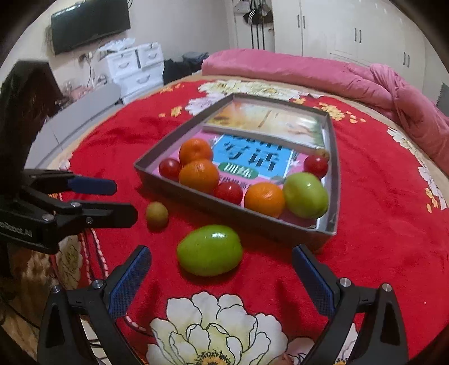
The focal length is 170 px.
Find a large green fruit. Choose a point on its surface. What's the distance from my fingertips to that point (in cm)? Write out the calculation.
Where the fingertips would meet: at (224, 244), depth ≈ 12.9 cm
Large green fruit: at (210, 250), depth ≈ 12.6 cm
Ahead = object depth - fingertip depth = 12.6 - 12.9 = -0.3 cm
Right of the fingertips ≈ -1.1 cm
Down from the fingertips ≈ 0.4 cm
Total distance = sqrt(ahead^2 + right^2 + down^2) = sqrt((-0.3)^2 + (-1.1)^2 + 0.4^2) = 1.2 cm
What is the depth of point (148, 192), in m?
0.201
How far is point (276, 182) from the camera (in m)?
0.194
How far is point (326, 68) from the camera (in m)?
0.480
